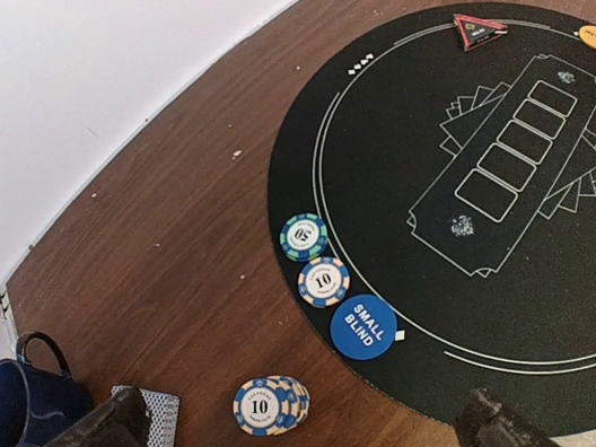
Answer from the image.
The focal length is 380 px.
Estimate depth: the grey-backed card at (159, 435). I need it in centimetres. It's 25.8 cm away.
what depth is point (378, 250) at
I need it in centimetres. Estimated at 29.4 cm.
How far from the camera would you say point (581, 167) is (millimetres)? It's roughly 266 mm from the lens.
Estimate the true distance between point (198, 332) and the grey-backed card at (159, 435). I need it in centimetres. Estimated: 9.5 cm.
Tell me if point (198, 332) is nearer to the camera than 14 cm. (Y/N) N
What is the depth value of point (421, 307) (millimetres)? Close to 262 mm.
